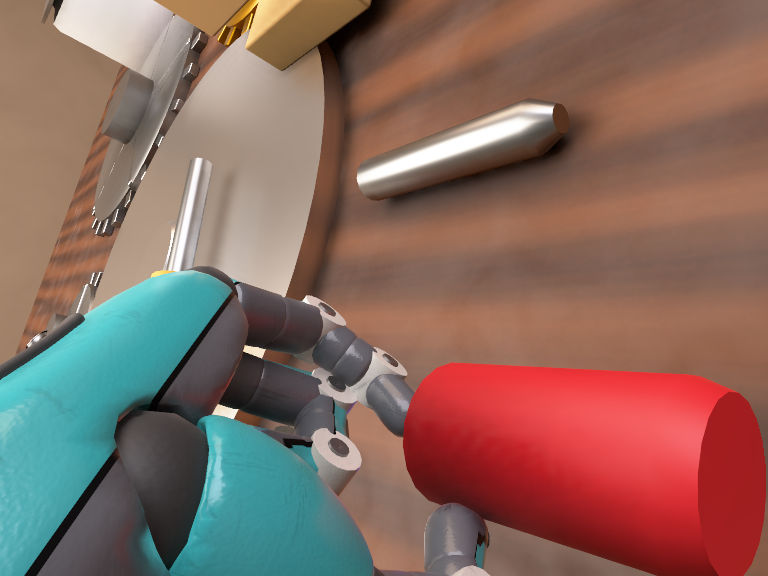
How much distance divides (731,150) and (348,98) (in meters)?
0.23

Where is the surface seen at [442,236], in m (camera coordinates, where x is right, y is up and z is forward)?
(0.024, 0.021, 0.226)

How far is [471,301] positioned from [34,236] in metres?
2.67

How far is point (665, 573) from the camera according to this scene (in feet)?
0.23

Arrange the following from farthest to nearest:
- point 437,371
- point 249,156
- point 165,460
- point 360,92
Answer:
point 249,156
point 360,92
point 437,371
point 165,460

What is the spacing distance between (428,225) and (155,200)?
392mm

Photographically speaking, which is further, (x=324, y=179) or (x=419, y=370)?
(x=324, y=179)

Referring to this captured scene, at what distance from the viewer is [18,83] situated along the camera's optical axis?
2376 millimetres

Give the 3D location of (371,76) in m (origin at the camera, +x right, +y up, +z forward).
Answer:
(-0.007, 0.121, 0.317)

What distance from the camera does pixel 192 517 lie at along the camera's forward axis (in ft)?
0.18

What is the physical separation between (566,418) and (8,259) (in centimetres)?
274.3

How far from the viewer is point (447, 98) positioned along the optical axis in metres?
0.25

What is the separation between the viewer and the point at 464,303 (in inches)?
8.08

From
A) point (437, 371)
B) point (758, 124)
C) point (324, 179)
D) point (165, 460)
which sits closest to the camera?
point (165, 460)

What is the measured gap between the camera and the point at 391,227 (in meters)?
0.26

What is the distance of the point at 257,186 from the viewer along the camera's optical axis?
35.2cm

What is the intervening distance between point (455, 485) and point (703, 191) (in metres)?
0.11

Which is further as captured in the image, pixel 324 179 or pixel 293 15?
pixel 293 15

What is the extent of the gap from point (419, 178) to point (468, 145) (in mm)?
31

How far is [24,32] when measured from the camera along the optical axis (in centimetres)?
240.2

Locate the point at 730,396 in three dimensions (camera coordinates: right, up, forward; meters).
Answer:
(0.046, -0.014, 0.074)

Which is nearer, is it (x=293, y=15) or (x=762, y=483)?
(x=762, y=483)

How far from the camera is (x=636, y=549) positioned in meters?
0.07
